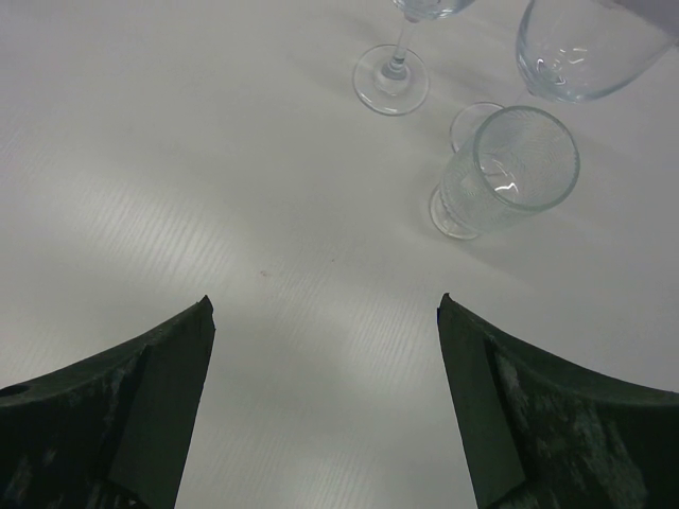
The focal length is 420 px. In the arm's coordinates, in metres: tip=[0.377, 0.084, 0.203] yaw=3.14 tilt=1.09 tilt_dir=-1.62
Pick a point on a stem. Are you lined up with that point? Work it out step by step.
Stem: pixel (395, 69)
Spot straight below the gripper: (312, 331)
Offset right in the image ≈ 0.071 m
Offset up in the image ≈ 0.227 m
Image right, in the arm's axes = (cos(yaw), sin(yaw)) = (cos(3.14), sin(3.14)) = (-1.000, 0.002)
Image up, in the arm's axes = (-sin(yaw), cos(yaw)) = (-0.002, -1.000)
Move = offset right × image right + offset up × image up = 0.071 × (-1.000, 0.002) + 0.227 × (-0.002, -1.000) = (-0.071, -0.227) m
Target = tip + move = (0.377, 0.084) + (-0.071, -0.227) = (0.306, -0.143) m
Distance to move = √((-0.071)² + (-0.227)²) = 0.238 m
Lined up (within 0.02 m)? 0.238 ≥ 0.02, so no
